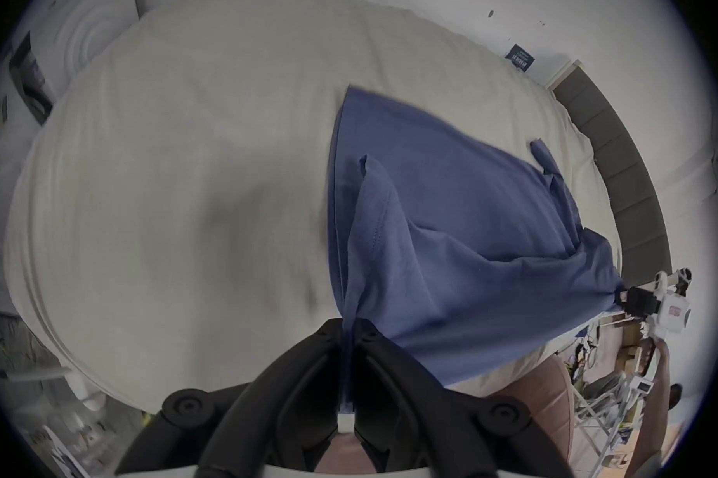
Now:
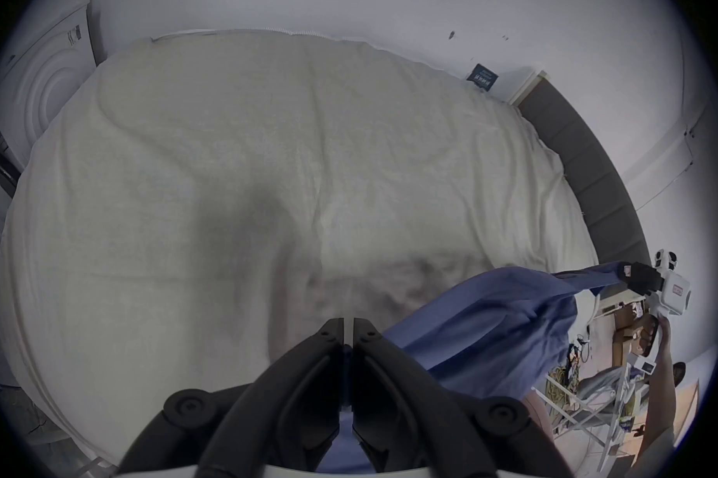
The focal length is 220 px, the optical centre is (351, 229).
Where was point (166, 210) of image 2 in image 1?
[228, 93]
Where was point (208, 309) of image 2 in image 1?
[258, 168]
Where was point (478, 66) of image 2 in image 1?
[515, 46]
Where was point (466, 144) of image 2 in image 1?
[504, 101]
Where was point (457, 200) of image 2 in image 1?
[497, 137]
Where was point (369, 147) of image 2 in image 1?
[419, 78]
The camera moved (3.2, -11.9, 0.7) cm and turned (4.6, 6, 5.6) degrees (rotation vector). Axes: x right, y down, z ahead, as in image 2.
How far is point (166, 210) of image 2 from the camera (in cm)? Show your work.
Match in image 1: (228, 93)
Lens distortion: too large to triangulate
Estimated depth ≈ 21.1 cm
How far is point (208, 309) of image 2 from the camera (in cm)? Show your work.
Match in image 1: (258, 168)
Lens distortion: too large to triangulate
Estimated depth ≈ 19.1 cm
